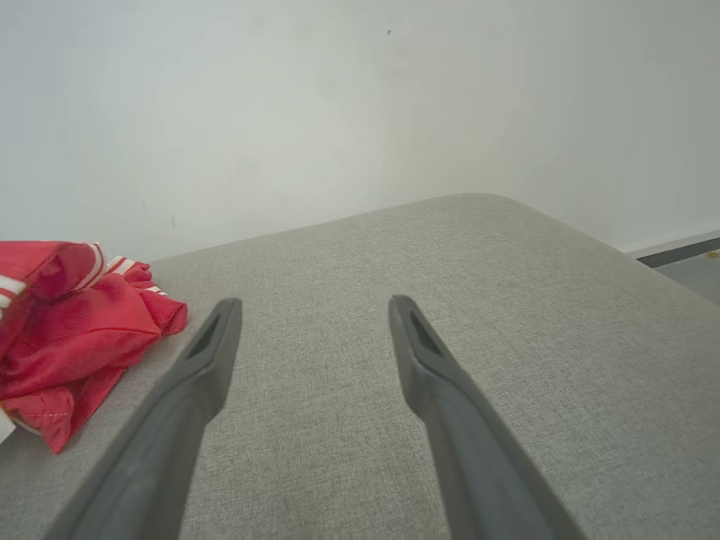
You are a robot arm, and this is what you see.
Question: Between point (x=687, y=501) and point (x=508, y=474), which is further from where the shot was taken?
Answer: Point (x=687, y=501).

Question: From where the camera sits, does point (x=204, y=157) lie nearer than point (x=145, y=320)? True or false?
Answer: False.

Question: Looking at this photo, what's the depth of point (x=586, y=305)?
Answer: 26.9 cm.

